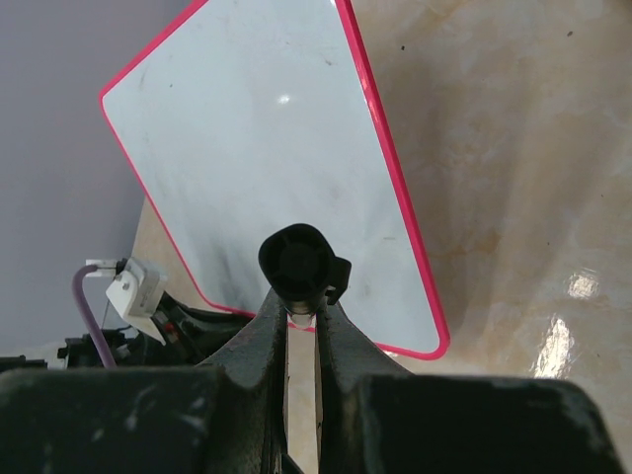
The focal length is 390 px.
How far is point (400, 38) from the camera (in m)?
0.362
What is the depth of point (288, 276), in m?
0.084
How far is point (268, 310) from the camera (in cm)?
11.6
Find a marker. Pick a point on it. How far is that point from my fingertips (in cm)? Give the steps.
Where the fingertips would meet: at (306, 292), depth ~ 14.9 cm
Marker: at (294, 259), depth ~ 8.4 cm
Forward = object depth - fingertip depth = 8.4 - 14.9 = -6.5 cm
Right of the fingertips ~ -0.1 cm
Down from the fingertips ~ -1.6 cm
Straight-line distance = sqrt(forward**2 + right**2 + down**2) = sqrt((-6.5)**2 + (-0.1)**2 + (-1.6)**2) = 6.7 cm
